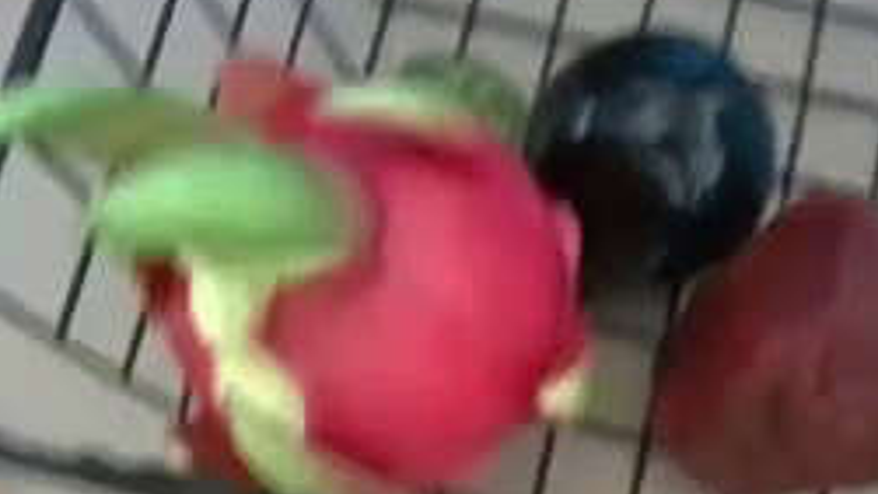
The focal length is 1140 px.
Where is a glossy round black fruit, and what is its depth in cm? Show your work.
Pixel: (648, 138)
Endpoints: (612, 41), (704, 269)
Apparent span = sqrt((704 - 612)^2 + (269 - 41)^2) = 246 px
Physical span ≈ 6.1 cm
Distance from the camera = focal length * physical span / apparent span = 1140 * 6.1 / 246 = 28.3 cm
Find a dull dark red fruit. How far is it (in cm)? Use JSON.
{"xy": [823, 352], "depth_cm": 25.3}
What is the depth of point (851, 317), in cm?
25.3
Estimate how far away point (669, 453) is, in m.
0.30
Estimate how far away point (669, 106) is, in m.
0.28
